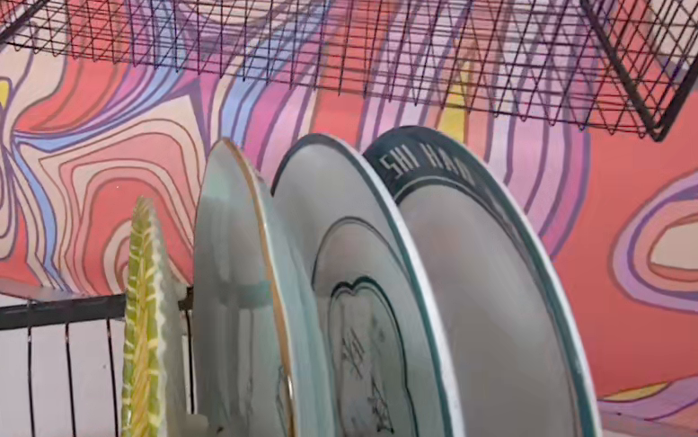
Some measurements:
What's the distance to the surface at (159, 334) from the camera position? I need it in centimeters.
I'd say 19.3 cm.

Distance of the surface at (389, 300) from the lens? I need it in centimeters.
Maybe 26.4 cm.

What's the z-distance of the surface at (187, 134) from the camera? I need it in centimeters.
Maybe 56.5 cm.

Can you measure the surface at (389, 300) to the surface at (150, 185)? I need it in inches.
The distance is about 15.9 in.

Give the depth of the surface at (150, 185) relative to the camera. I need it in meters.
Estimated at 0.600 m.

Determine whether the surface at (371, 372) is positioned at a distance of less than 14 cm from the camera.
No.

